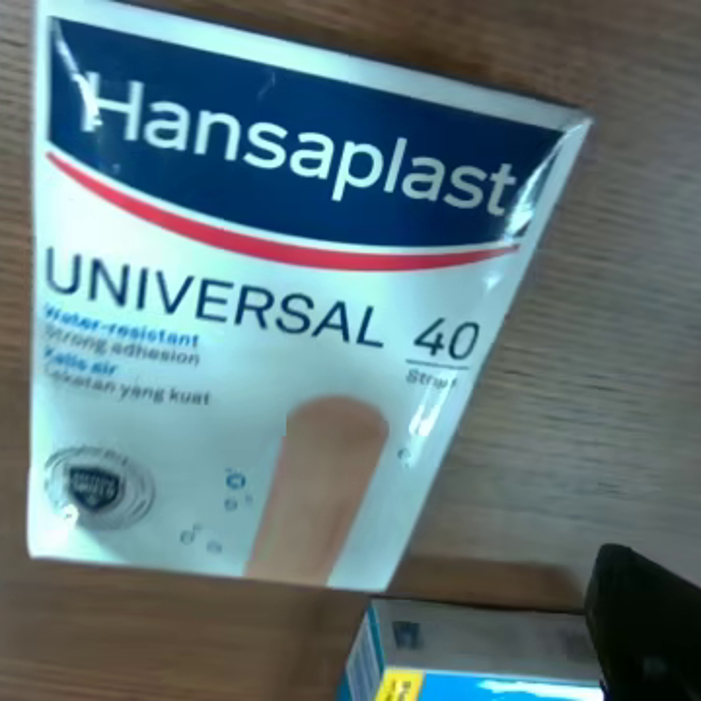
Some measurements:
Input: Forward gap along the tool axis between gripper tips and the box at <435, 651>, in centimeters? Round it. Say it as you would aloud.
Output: Six centimetres
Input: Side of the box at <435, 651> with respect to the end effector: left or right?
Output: Right
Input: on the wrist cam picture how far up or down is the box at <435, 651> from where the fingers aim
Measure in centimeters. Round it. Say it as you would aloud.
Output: Down by nine centimetres
